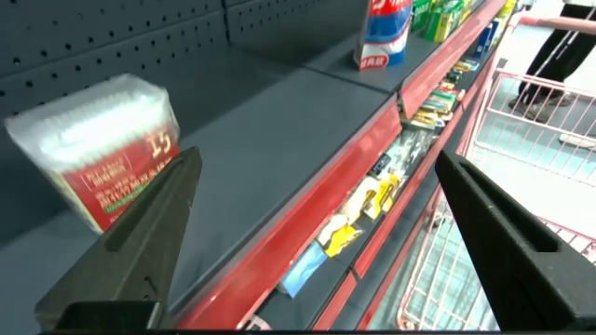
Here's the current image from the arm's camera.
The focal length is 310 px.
In this picture, how far from the camera is the cotton-swab pack seen at <102, 149>?
[A] 0.326 m [B] 0.546 m [C] 0.915 m [D] 0.195 m
Answer:
D
How far from the cotton-swab pack seen at <102, 149> is the spot at pixel <537, 186>?
[A] 1.918 m [B] 4.055 m
Answer:
A
Compute the depth difference, the spot at pixel <558, 186> minus the spot at pixel <74, 75>.
[A] 2.189 m [B] 1.188 m [C] 0.645 m
Answer:
B
how much behind the spot at pixel <293, 279> is the spot at pixel <537, 186>
[A] 0.462 m [B] 0.931 m
Answer:
B
Tell me how much more distant the spot at pixel <341, 103> is than the spot at pixel <28, 210>.
[A] 0.105 m [B] 0.025 m [C] 0.051 m
Answer:
A
From where this photo was taken, how far away is the spot at pixel <151, 311>?
[A] 0.065 m [B] 0.130 m
Answer:
A
